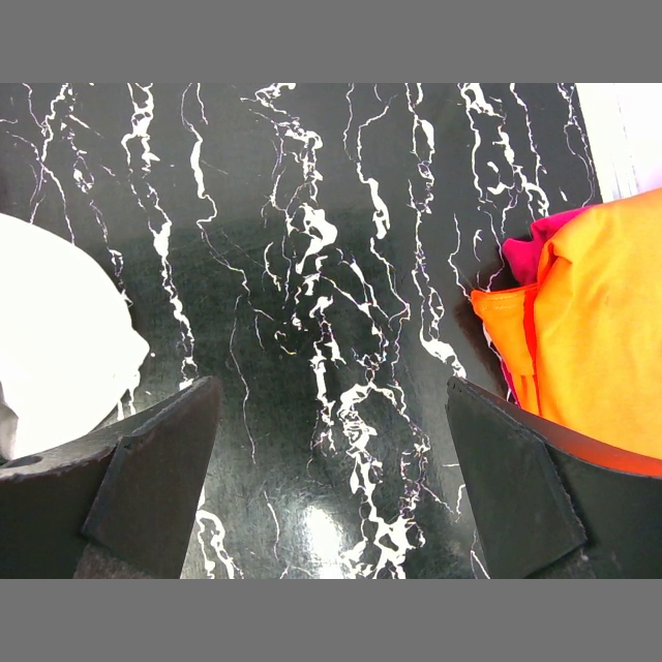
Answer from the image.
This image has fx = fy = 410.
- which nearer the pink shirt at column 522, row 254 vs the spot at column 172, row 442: the spot at column 172, row 442
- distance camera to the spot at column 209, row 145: 331 millimeters
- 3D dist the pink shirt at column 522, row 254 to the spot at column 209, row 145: 272 millimeters
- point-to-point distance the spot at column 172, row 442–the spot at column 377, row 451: 238 millimeters
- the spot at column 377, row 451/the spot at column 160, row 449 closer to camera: the spot at column 160, row 449
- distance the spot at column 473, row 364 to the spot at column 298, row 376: 145 millimeters
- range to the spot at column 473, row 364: 337 millimeters
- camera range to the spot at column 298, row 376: 322 millimeters
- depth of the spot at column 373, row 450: 323 millimeters
